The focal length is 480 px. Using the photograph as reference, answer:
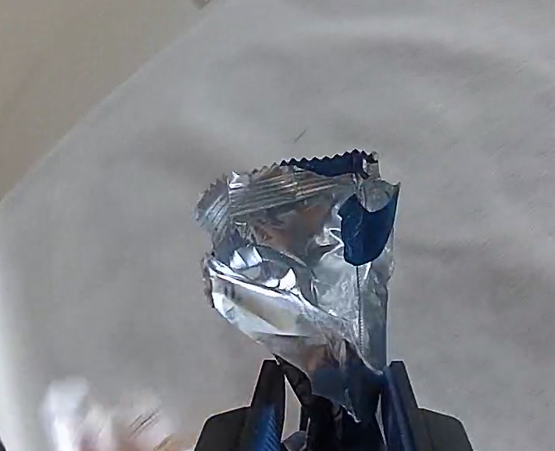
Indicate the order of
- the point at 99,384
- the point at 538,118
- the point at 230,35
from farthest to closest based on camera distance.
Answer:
the point at 230,35, the point at 99,384, the point at 538,118

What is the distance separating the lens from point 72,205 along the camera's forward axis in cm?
35.9

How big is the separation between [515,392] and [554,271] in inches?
2.15

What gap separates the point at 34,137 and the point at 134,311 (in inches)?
20.13

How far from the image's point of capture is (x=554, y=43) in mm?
238

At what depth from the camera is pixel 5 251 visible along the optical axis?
37.8 cm

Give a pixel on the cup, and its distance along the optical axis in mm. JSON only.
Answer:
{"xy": [102, 429], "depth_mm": 236}

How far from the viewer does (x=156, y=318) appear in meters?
0.258

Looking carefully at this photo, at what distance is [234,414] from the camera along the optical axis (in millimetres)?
98

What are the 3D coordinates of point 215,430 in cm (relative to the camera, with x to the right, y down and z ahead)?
(-1.4, 4.2, 9.3)

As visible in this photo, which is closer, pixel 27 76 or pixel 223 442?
pixel 223 442

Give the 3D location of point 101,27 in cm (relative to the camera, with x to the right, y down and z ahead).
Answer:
(-28.0, -31.0, 67.3)

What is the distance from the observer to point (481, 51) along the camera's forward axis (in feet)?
0.848

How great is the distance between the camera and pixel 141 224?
306 millimetres

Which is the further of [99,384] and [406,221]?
[99,384]

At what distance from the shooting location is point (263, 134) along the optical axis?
29.8 centimetres

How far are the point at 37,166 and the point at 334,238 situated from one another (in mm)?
412

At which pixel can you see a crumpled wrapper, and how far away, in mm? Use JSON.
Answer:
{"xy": [298, 265], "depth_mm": 101}

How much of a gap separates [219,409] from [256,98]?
0.204 m
